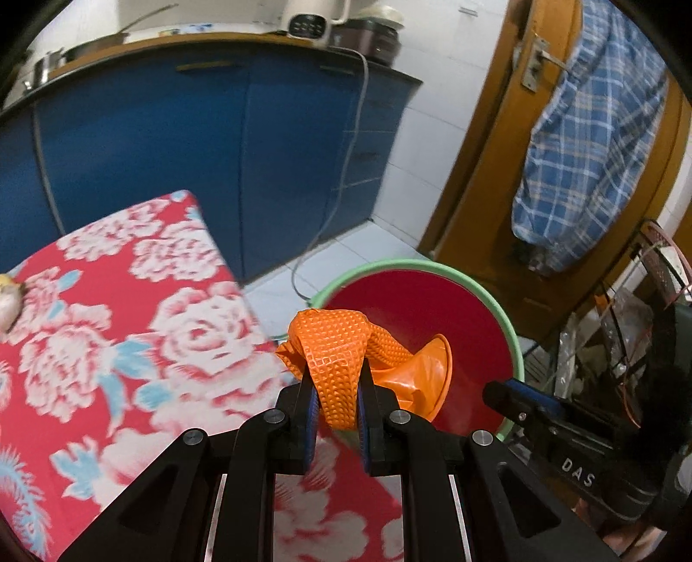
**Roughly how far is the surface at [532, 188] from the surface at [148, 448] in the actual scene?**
They're about 84 centimeters apart.

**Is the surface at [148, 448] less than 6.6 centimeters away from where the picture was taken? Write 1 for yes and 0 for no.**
0

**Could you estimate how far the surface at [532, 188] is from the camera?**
Somewhere near 53 centimeters.

